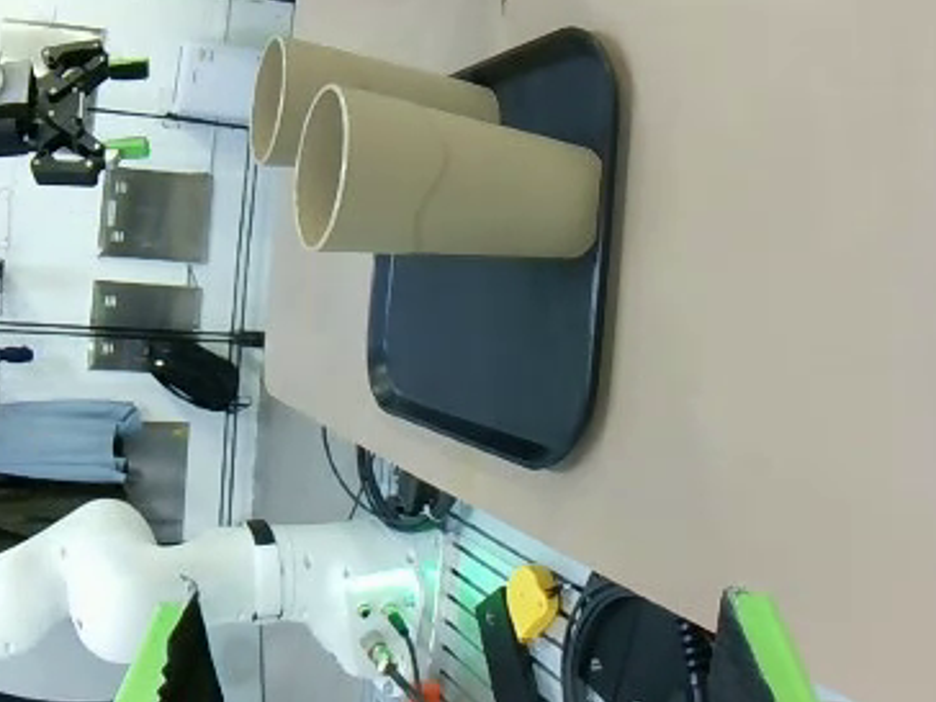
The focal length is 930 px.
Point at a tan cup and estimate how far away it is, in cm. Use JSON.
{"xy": [397, 178], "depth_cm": 44.4}
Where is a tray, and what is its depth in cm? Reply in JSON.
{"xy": [482, 345], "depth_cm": 63.7}
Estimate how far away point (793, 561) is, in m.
0.375
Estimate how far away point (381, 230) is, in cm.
45.8
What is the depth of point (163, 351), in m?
4.179
